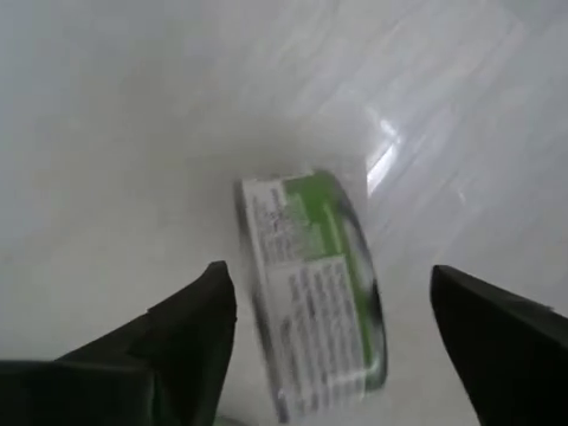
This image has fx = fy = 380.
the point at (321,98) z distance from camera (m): 0.172
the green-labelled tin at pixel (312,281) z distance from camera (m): 0.101
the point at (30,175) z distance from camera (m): 0.168
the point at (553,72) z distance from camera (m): 0.179
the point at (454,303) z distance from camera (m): 0.091
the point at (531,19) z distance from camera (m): 0.173
